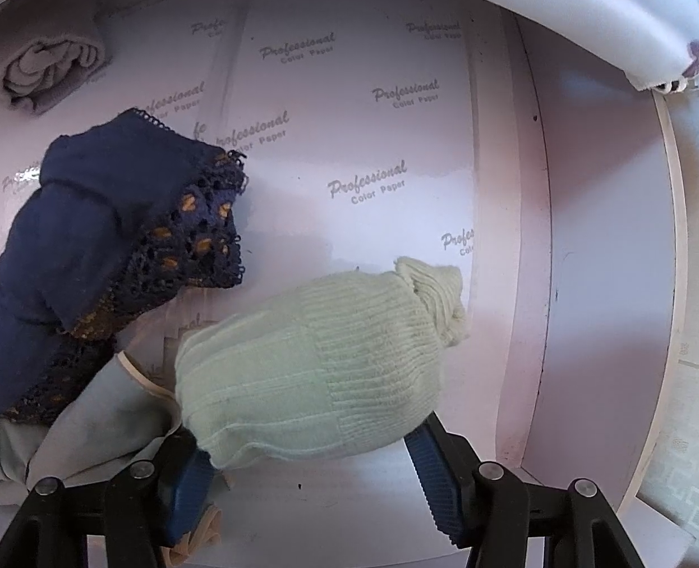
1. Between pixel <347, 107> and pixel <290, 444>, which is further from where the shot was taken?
Pixel <347, 107> is further away.
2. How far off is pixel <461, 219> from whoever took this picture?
I'd estimate 15.6cm.
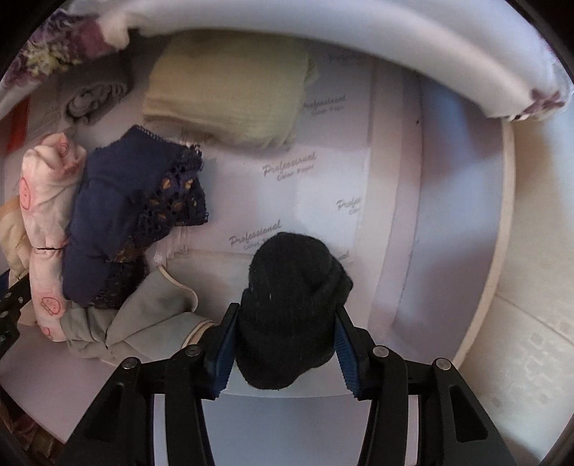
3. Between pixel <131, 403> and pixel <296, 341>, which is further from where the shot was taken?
Pixel <296, 341> is further away.
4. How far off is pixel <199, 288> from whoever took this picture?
I'd estimate 15.0cm.
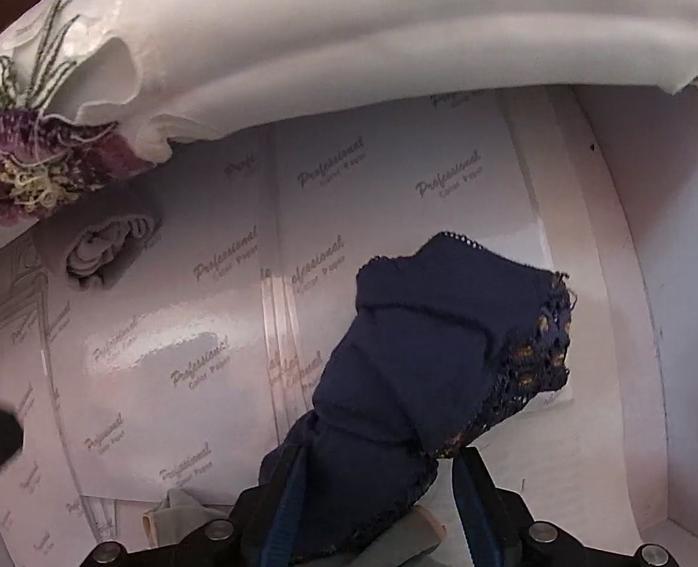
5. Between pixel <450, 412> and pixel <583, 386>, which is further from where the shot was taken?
Pixel <583, 386> is further away.
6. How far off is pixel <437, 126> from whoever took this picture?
I'd estimate 16.5cm.
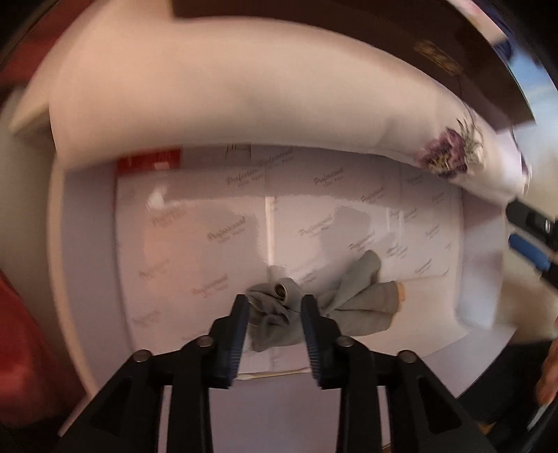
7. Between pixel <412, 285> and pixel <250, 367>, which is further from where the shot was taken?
Pixel <412, 285> is further away.
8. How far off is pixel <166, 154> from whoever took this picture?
I'd estimate 15.3cm.
